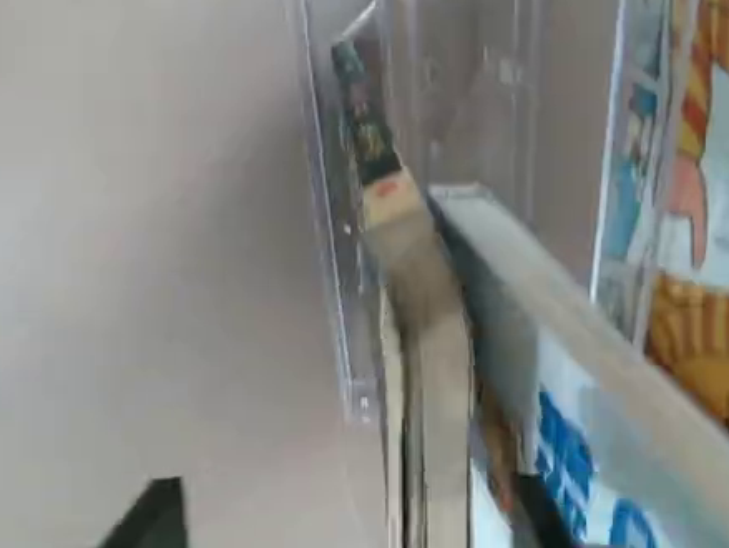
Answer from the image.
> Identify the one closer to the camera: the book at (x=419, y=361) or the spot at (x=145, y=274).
the book at (x=419, y=361)
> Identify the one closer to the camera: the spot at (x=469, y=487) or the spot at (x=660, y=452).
the spot at (x=660, y=452)
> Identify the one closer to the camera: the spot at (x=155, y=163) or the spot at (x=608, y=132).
the spot at (x=608, y=132)
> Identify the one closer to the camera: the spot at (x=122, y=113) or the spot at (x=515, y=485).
the spot at (x=515, y=485)
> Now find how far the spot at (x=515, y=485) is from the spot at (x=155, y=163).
28cm
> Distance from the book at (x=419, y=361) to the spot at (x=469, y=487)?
5cm
